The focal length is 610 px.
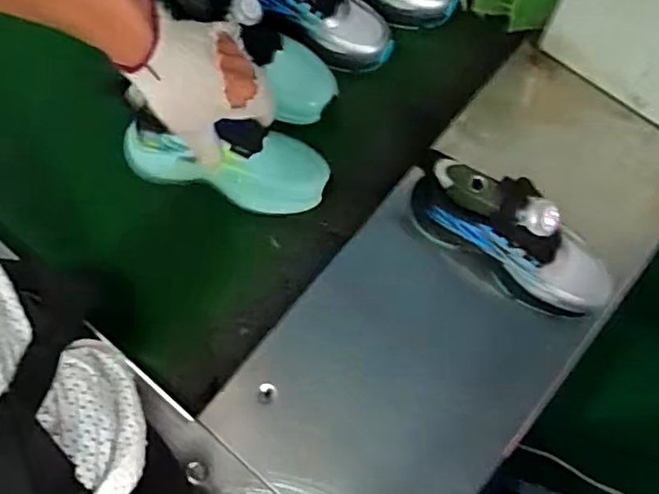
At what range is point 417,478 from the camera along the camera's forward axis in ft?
1.813

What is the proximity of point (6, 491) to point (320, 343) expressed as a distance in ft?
0.990

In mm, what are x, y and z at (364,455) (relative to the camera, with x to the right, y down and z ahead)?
(32, 194, 562)

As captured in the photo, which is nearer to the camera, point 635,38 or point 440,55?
point 635,38

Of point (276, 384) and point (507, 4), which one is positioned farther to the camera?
point (507, 4)

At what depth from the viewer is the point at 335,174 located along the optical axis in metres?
0.659

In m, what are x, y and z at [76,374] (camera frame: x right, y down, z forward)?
(-0.185, 0.093, 0.445)

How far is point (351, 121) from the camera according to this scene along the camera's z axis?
698 mm

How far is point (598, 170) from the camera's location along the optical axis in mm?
620

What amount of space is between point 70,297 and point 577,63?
560 mm

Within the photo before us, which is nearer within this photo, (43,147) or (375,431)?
(375,431)

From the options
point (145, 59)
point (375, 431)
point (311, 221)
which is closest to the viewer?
point (145, 59)

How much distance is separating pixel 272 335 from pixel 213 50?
269mm

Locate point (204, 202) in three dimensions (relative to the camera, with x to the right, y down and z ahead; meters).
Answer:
(-0.134, -0.047, 0.647)

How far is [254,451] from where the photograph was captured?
0.558 m

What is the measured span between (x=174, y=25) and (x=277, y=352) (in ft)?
1.010

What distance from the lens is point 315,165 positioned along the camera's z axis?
0.602m

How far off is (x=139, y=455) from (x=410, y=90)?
47.6cm

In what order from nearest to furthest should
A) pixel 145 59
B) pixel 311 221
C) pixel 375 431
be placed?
1. pixel 145 59
2. pixel 375 431
3. pixel 311 221

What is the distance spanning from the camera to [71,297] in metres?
0.570

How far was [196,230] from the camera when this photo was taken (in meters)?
0.641

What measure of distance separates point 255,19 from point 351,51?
12.0 cm

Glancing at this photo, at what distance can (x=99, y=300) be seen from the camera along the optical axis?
589 millimetres
